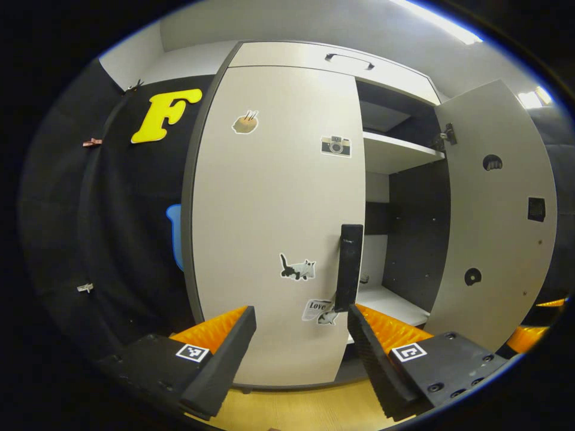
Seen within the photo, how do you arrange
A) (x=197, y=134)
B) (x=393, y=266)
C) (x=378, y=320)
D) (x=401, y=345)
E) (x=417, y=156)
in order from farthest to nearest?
(x=393, y=266) → (x=417, y=156) → (x=197, y=134) → (x=378, y=320) → (x=401, y=345)

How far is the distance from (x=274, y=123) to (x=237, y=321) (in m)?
0.280

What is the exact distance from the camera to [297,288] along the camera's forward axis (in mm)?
263

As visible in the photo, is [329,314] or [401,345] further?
[329,314]

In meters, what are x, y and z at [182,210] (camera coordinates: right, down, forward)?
(-0.150, -0.009, 0.244)

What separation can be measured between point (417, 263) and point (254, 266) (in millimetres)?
439

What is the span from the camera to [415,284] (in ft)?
1.355

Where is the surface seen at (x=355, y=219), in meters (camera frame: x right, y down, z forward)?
(0.099, 0.006, 0.268)

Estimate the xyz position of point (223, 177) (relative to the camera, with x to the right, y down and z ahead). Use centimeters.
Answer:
(-8.9, -5.9, 24.9)

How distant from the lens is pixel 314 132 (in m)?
0.262

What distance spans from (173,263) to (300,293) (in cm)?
57.1

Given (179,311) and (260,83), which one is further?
(179,311)

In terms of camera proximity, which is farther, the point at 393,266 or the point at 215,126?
the point at 393,266

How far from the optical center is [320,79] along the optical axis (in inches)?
10.40

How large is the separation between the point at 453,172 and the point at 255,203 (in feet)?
1.373

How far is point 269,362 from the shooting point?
0.260 meters

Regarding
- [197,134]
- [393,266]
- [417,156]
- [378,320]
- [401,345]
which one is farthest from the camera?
[393,266]

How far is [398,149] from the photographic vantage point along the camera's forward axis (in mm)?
341

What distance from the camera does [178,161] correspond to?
60.7 cm

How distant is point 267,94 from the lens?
0.255 m

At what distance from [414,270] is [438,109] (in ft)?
1.633

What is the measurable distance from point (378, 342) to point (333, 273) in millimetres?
194

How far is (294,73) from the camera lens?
0.852 feet
